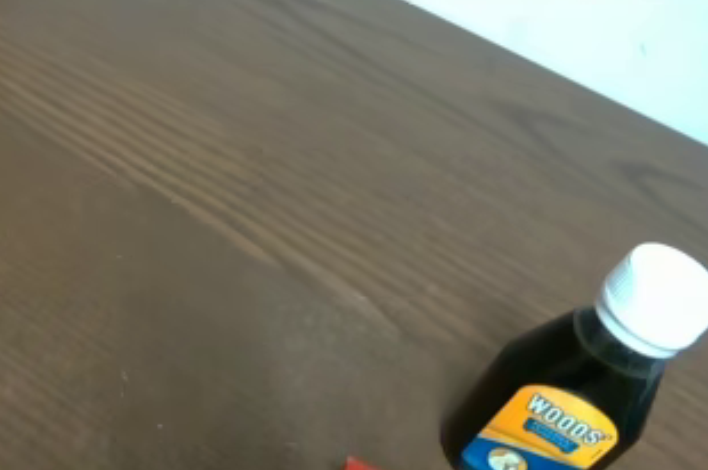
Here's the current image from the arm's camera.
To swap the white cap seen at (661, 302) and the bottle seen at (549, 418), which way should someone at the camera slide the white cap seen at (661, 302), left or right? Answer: Left.
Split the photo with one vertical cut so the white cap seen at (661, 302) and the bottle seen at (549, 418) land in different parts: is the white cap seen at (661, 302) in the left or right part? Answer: Right.
